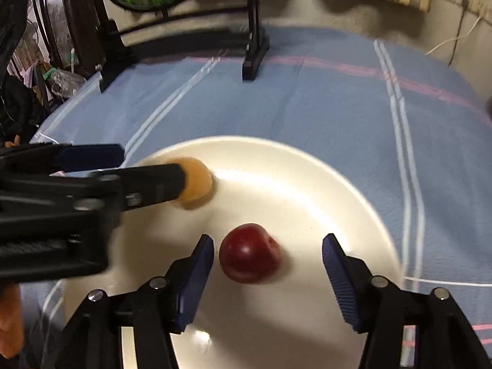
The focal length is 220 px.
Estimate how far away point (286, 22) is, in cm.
79.2
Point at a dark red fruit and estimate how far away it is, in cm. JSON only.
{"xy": [249, 254], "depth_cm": 12.7}
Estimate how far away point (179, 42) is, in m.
0.34
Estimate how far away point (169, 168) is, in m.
0.14
